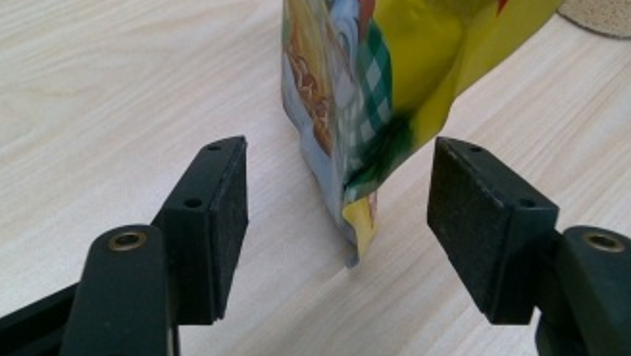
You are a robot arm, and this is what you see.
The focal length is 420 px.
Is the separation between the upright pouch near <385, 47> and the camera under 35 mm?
no

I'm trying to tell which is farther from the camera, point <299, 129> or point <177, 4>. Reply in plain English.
Point <177, 4>, it's more distant.

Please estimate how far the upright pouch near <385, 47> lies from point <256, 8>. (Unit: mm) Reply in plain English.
~163 mm

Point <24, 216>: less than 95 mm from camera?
no

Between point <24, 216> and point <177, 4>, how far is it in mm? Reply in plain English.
~131 mm

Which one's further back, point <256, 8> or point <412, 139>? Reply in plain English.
Farther: point <256, 8>

